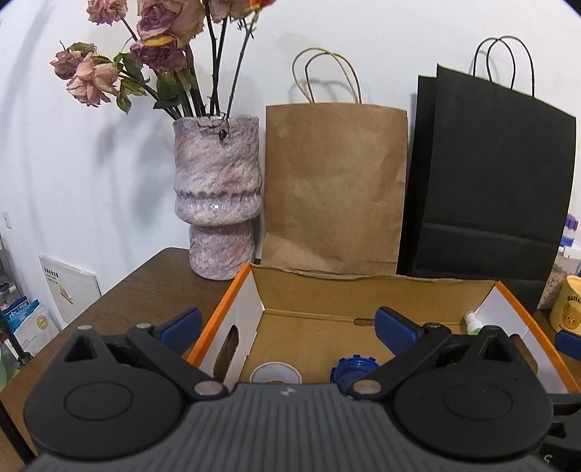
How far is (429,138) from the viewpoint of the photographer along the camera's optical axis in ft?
0.93

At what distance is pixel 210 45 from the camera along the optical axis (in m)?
0.37

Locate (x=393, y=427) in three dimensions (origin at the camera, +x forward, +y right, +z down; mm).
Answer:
(44, 22, 39)

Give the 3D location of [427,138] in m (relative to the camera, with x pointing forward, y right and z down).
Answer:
(0.288, 0.172, -0.129)

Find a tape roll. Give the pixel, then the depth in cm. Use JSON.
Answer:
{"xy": [275, 374], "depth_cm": 22.0}

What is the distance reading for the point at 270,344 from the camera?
285mm

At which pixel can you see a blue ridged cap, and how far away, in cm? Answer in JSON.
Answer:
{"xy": [354, 368], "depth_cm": 22.8}

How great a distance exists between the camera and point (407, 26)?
293 mm

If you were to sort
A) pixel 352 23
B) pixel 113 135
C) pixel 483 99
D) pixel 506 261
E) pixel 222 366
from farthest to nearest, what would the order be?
pixel 113 135
pixel 352 23
pixel 506 261
pixel 483 99
pixel 222 366

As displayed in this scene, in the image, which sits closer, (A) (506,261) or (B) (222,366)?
(B) (222,366)

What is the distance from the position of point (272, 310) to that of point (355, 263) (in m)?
0.13

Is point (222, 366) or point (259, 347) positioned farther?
point (259, 347)

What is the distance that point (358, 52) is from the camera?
0.33m

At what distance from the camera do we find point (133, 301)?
1.106 ft

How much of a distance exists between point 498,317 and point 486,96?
0.898ft

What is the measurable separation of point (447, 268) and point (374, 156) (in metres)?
0.18

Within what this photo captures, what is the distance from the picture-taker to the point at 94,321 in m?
0.29

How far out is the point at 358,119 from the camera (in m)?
0.33

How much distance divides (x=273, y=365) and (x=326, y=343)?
0.08 meters
